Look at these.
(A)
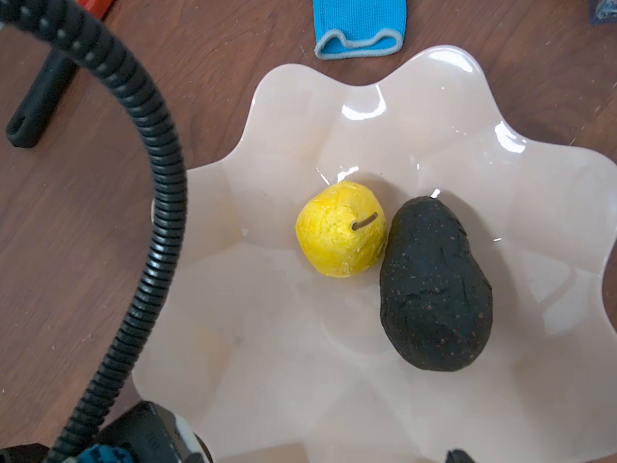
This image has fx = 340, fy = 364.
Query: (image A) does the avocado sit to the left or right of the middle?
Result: Right.
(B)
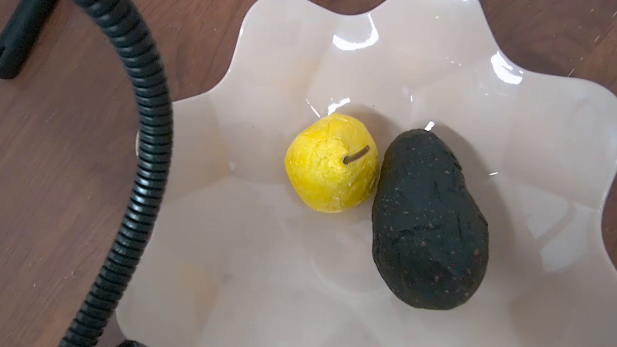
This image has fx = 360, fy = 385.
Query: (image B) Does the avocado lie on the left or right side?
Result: Right.
